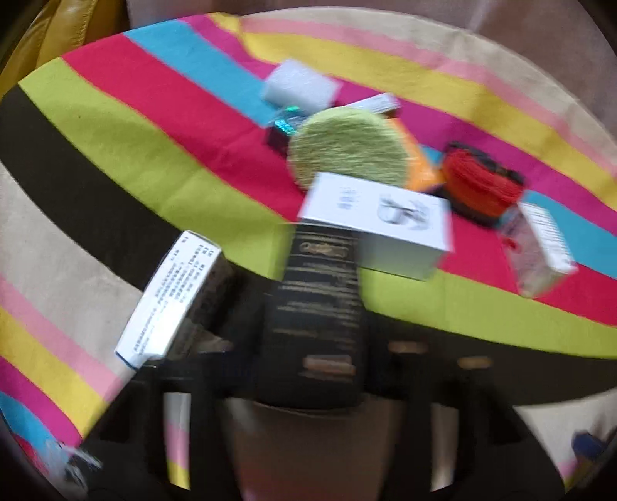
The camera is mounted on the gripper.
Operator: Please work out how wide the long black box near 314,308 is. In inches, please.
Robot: Best guess: 1.6 in.
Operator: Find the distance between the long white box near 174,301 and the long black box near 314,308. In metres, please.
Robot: approx 0.060 m
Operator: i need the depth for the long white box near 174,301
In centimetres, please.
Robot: I'd say 8.8 cm.
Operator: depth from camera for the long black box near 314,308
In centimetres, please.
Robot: I'd estimate 9.5 cm.
